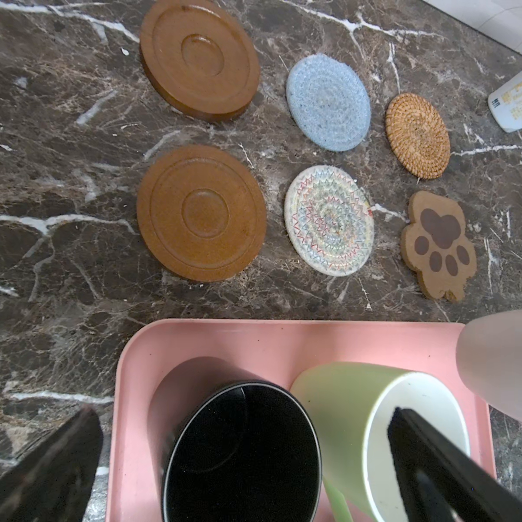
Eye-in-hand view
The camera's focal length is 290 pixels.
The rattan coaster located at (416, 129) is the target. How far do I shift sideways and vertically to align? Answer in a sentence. Move 8.4 in to the right and 2.4 in up.
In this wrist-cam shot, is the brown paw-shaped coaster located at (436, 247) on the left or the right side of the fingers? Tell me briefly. Looks like right.
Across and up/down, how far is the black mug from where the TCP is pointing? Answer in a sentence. Translate 0.4 in to the left and 5.0 in down.
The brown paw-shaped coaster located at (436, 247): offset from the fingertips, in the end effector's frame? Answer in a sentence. The hand-frame displacement from the fingertips to the brown paw-shaped coaster located at (436, 247) is 8.8 in to the right, 2.1 in down and 9.8 in forward.
